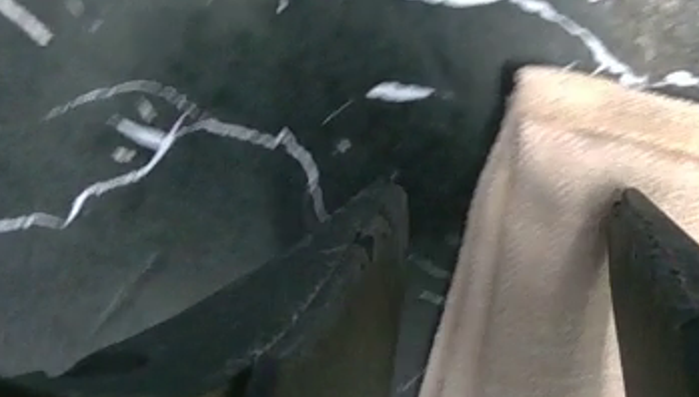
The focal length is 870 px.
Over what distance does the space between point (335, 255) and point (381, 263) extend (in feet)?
0.04

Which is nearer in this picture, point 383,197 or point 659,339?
point 659,339

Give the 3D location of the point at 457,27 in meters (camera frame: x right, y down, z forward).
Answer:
(0.018, -0.029, 0.145)

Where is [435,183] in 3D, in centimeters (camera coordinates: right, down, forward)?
(1.5, -0.3, 15.3)

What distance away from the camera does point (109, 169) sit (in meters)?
0.15

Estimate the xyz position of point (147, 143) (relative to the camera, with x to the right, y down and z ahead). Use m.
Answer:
(-0.032, -0.009, 0.151)

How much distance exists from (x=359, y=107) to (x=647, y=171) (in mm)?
52

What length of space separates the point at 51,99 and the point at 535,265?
3.37 inches

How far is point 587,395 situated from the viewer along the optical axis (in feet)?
0.54

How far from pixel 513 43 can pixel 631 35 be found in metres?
0.02

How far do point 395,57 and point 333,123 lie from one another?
1.5cm

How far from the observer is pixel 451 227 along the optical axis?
155mm

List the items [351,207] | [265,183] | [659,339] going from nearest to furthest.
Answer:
1. [659,339]
2. [351,207]
3. [265,183]

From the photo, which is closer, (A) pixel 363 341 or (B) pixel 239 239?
(A) pixel 363 341

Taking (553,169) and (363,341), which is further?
(553,169)

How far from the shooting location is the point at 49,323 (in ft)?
0.52

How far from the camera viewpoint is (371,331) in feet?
0.37

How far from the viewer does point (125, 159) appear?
0.15 metres

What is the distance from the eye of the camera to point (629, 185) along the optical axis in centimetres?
14.9

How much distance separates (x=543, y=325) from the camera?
0.522 ft

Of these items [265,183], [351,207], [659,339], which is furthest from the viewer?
[265,183]

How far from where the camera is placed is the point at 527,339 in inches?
6.30

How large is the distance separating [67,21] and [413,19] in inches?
2.15
